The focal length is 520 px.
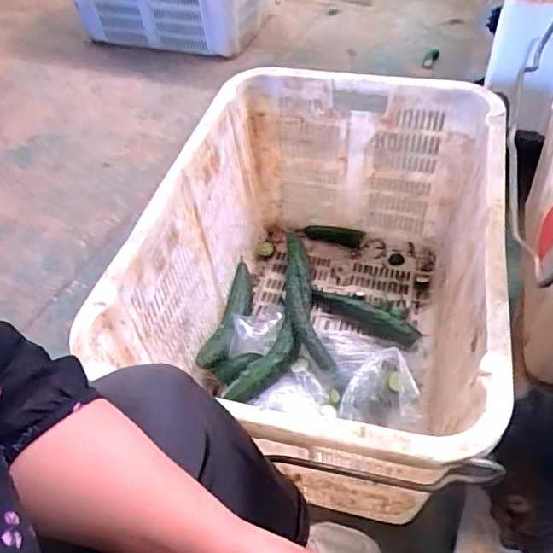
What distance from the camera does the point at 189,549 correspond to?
1.050ft

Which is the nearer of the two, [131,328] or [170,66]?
[131,328]

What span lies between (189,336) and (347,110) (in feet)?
1.63

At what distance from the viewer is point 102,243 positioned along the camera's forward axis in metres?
1.16

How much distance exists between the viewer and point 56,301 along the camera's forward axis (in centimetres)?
105.2

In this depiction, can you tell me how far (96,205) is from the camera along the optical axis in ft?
4.03

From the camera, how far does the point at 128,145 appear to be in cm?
141.6

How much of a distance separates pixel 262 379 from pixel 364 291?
30.2 centimetres

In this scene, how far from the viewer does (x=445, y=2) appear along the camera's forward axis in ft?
5.77

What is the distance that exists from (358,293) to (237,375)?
0.29 m

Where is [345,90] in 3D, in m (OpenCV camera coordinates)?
(0.121, -0.329, 0.923)

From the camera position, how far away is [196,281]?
879 mm

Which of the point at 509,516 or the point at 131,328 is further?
the point at 509,516

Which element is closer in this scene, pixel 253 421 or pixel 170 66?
pixel 253 421

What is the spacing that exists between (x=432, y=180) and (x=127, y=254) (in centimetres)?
64.1

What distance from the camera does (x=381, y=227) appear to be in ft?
3.72

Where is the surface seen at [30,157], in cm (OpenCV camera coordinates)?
(-64.0, -31.0, 136.2)

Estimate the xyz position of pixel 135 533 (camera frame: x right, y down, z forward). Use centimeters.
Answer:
(-8.8, 16.0, 32.6)

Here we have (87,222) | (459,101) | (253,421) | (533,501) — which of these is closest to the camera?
(253,421)

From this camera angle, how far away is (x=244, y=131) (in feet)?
3.21

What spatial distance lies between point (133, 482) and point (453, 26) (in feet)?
6.09

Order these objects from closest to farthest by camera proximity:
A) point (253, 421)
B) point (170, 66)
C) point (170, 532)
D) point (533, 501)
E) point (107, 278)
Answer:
1. point (170, 532)
2. point (253, 421)
3. point (107, 278)
4. point (533, 501)
5. point (170, 66)

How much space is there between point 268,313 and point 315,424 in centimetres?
49.6
